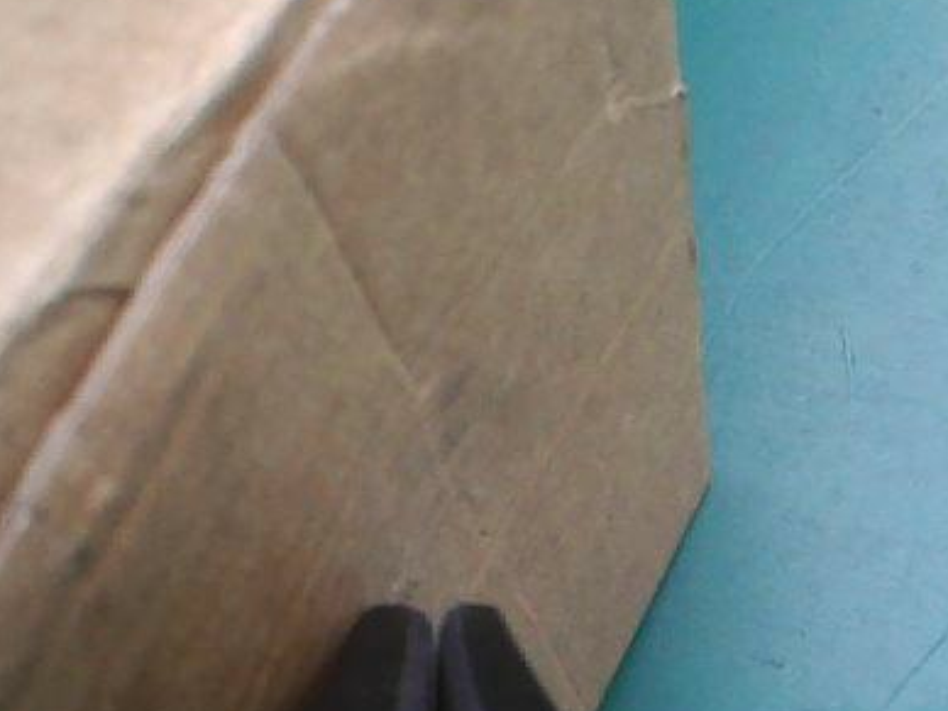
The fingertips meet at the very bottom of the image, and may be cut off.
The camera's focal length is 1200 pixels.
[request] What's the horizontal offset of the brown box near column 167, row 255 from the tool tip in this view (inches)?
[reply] Left: 0.7 inches.
